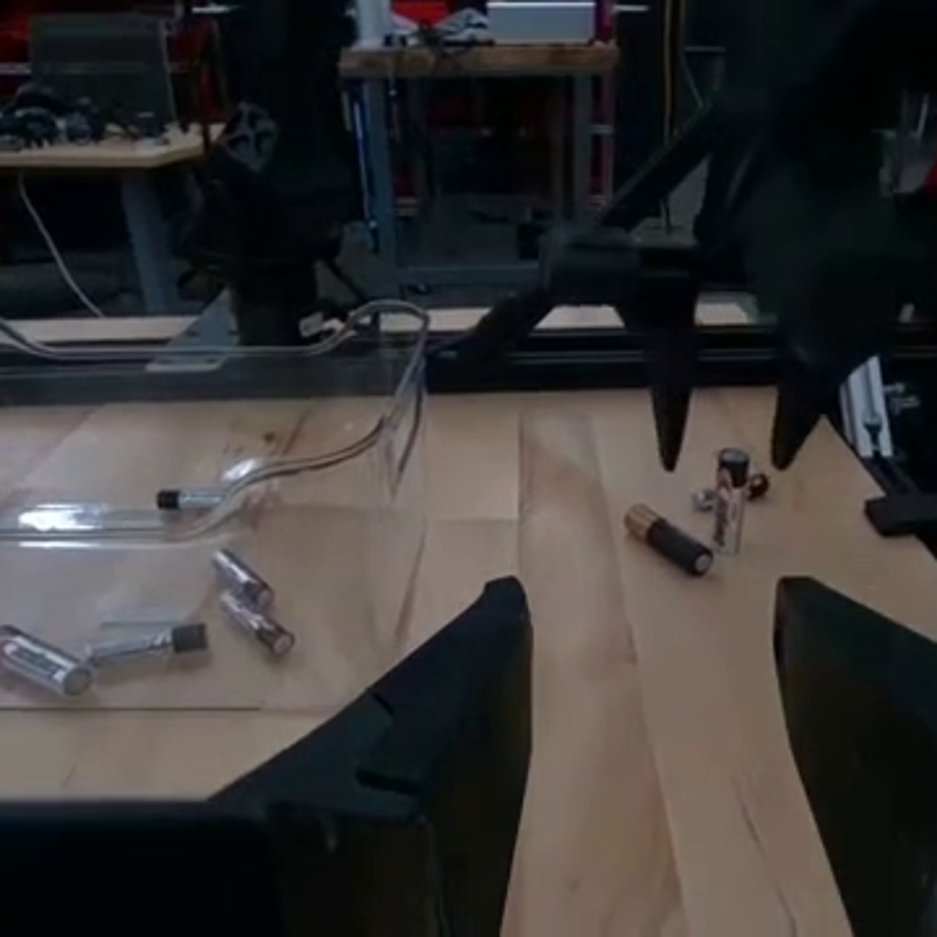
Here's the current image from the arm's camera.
Which direction, right or left, is a sideways-moving arm going if it passes over the small silver battery at (14,649) before the dark Duracell battery at (654,532)?
right
If I poke the right side of the small silver battery at (14,649), as seen in the image, does it move closer to the dark Duracell battery at (654,532)?
no
